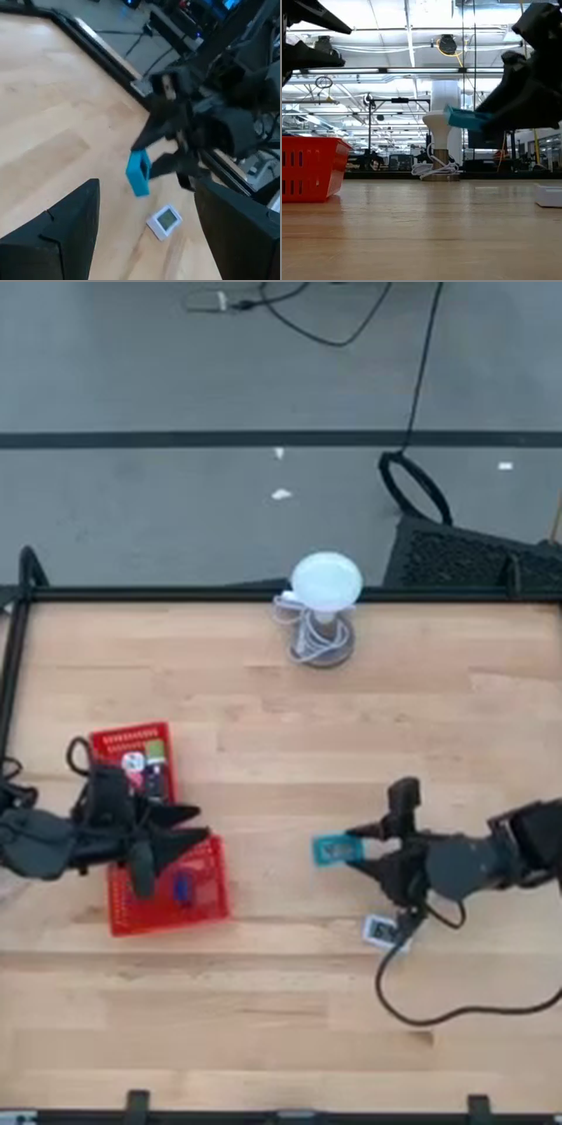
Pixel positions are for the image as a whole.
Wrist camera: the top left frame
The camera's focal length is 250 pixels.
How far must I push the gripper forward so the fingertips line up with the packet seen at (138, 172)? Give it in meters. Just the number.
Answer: 0.14
